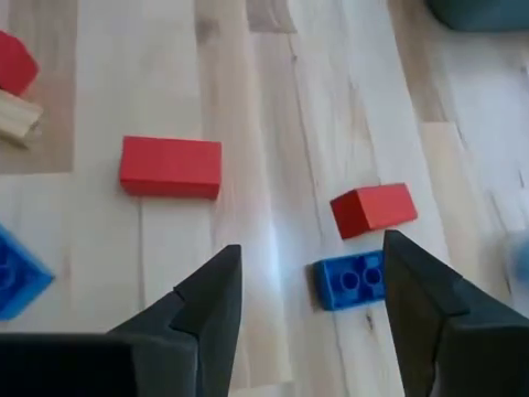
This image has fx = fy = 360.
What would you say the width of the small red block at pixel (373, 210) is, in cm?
3.1
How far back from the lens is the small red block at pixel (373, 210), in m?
0.242
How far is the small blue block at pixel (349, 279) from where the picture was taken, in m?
0.228
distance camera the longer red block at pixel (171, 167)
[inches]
8.5
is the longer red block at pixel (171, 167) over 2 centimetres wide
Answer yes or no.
yes
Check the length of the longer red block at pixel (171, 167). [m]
0.059
